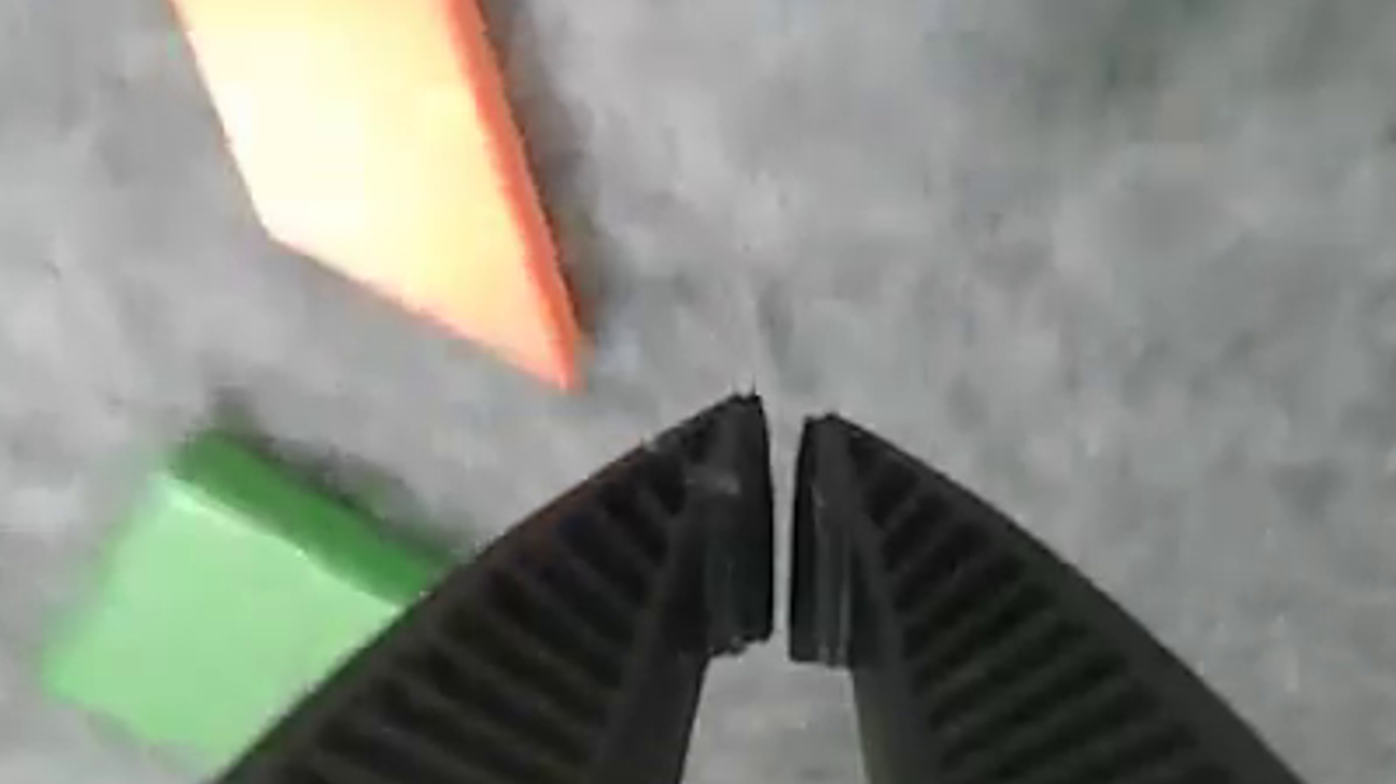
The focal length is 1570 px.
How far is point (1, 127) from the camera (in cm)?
16.0
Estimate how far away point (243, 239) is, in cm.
16.4
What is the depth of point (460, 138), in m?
0.15
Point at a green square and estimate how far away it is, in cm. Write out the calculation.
Pixel: (243, 582)
Endpoints: (161, 743), (318, 491)
Apparent size = √((318 - 161)² + (743 - 491)²) = 297 px
Real size ≈ 3.3 cm
Depth = focal length · real size / apparent size = 1570 · 3.3 / 297 = 17.4 cm
